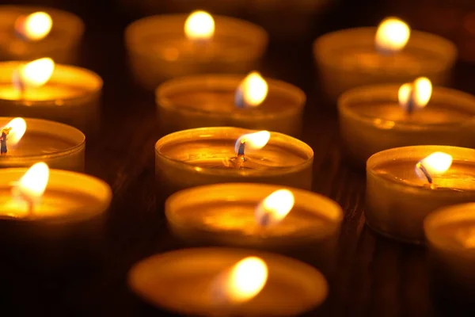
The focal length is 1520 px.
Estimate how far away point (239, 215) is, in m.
0.34
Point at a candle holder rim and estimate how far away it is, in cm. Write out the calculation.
Location: (233, 171)
Edge pixels: (155, 147), (312, 157)
Size in pixels = √((312 − 155)² + (157 − 147)²) = 157 px
Physical size ≈ 3.8 cm
Distance from the camera = focal length × physical size ÷ size in pixels = 1520 × 3.8 ÷ 157 = 36.8 cm
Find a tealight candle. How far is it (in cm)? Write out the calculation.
Location: (258, 219)
Edge pixels: (165, 208), (339, 231)
Size in pixels = √((339 − 165)² + (231 − 208)²) = 176 px
Physical size ≈ 3.8 cm
Distance from the camera = focal length × physical size ÷ size in pixels = 1520 × 3.8 ÷ 176 = 32.8 cm
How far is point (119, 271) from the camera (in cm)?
33.0
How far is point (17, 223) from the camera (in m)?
0.31
